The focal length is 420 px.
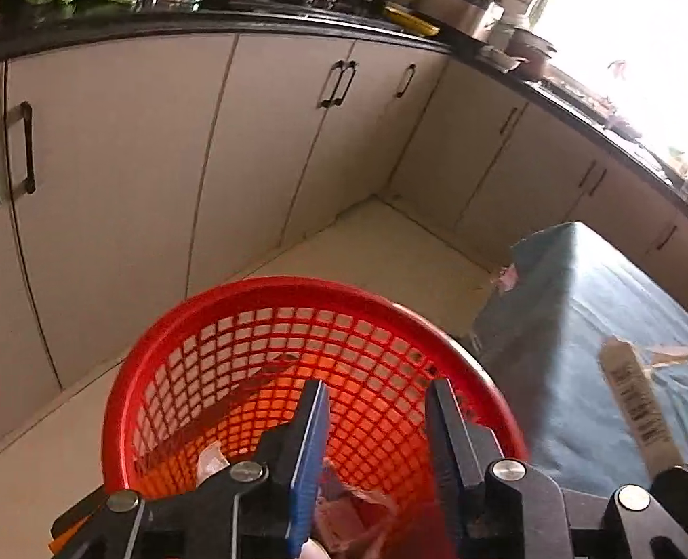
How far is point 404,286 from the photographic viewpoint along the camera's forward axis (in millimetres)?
1489

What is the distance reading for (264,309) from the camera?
248 mm

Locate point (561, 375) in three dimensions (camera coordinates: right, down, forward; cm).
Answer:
(15.8, 7.0, 26.8)

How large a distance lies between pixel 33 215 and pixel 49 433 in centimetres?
50.8

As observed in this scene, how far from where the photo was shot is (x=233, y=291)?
0.221 metres

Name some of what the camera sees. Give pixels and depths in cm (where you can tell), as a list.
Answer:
- blue cloth [571, 321]: 32.8 cm
- round red plastic mesh basket [218, 348]

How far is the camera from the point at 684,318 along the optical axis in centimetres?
47.9

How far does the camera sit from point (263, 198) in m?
1.026

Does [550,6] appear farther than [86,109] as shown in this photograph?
Yes

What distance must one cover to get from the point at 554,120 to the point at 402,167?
0.686 m

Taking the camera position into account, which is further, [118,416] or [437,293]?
[437,293]

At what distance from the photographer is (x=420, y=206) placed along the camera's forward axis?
1804 millimetres

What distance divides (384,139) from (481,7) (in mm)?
680

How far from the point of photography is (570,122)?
4.349ft

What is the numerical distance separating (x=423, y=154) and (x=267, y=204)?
885mm

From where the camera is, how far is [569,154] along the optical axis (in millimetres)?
1373

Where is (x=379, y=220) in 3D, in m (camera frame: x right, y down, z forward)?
(0.147, -0.249, 1.742)

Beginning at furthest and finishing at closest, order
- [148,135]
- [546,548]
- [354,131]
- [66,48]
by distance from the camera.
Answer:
1. [354,131]
2. [148,135]
3. [66,48]
4. [546,548]
